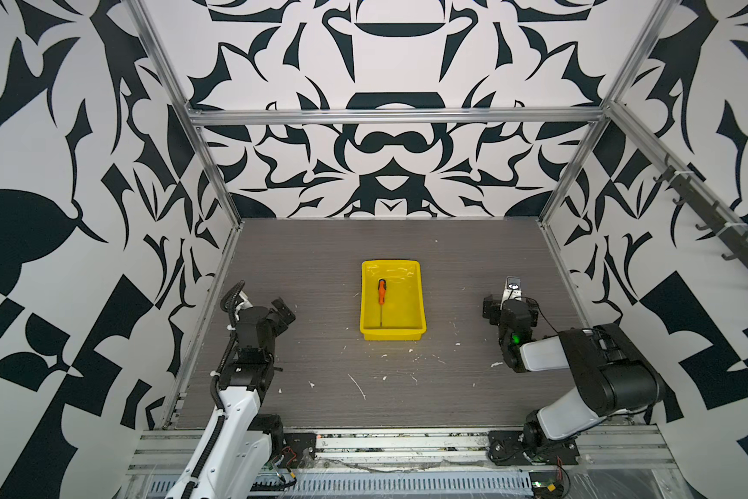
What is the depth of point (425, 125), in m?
1.001
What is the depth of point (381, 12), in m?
0.773
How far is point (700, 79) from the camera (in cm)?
69.3
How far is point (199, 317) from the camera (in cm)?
103.6
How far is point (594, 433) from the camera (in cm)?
78.4
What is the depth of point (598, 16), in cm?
77.7
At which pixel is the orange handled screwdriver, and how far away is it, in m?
(381, 286), 1.019 m
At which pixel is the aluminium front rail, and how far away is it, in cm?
(609, 449), 76.9 cm
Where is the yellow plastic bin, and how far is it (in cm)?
(392, 305), 99.6 cm
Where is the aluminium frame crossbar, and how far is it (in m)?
(192, 116), 0.933 m
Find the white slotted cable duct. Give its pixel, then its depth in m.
(466, 483), 0.716 m
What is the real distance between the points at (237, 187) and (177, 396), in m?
0.683
